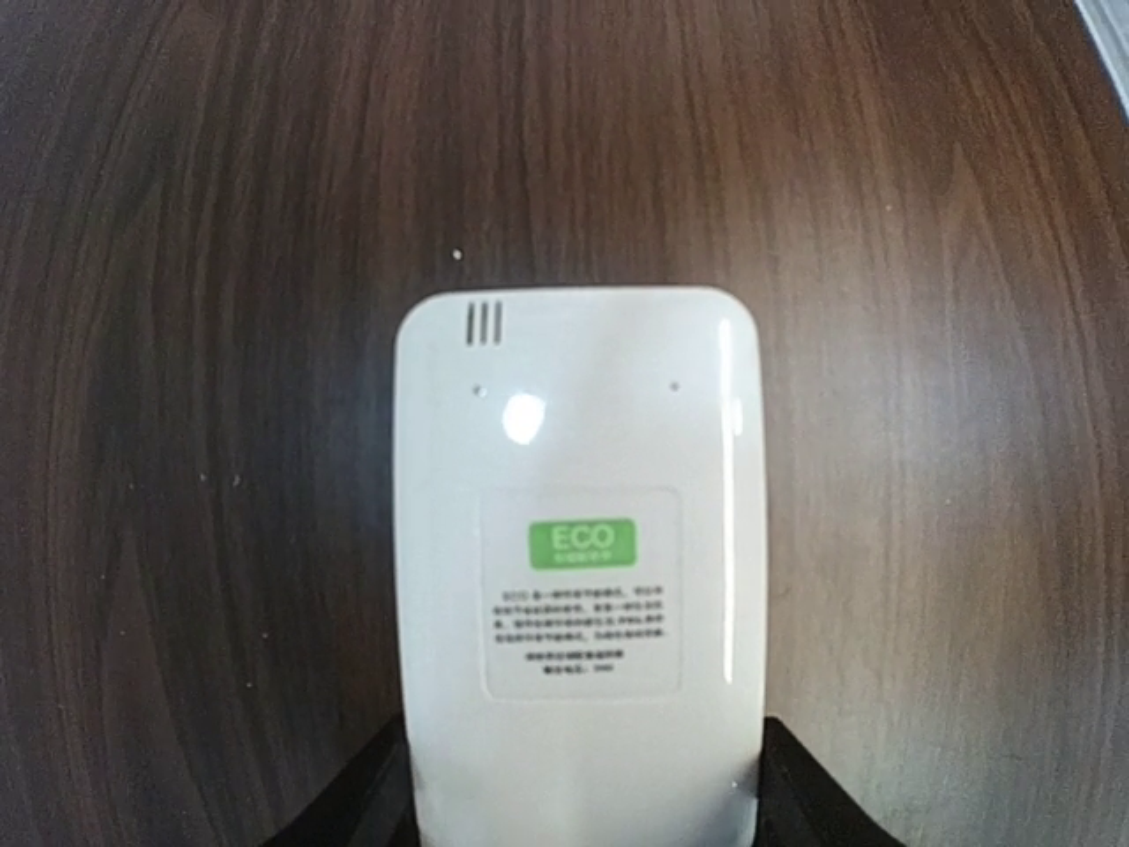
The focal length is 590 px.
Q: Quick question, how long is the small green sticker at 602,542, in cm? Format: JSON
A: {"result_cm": 1.4}
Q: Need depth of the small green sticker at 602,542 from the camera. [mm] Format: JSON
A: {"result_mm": 77}
